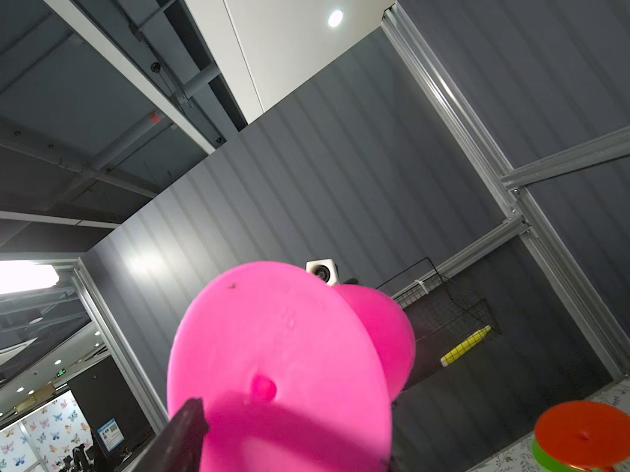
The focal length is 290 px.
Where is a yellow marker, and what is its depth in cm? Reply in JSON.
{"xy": [475, 338], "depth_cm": 56.1}
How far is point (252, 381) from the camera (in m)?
0.085
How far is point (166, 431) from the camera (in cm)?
7.5
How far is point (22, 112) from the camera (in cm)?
238.9
